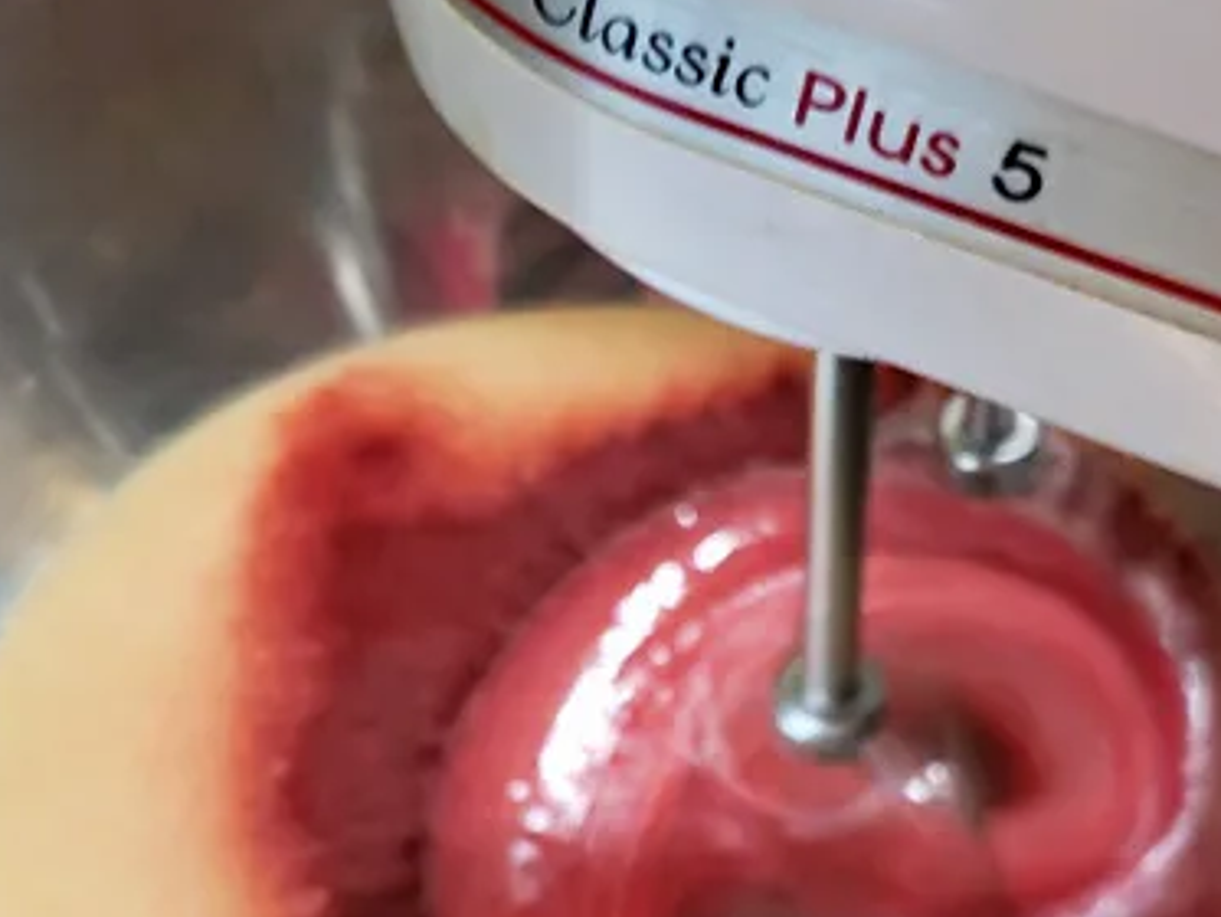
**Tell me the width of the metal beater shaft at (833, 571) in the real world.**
0.6 centimetres

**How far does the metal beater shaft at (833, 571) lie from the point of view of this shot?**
43.7 centimetres

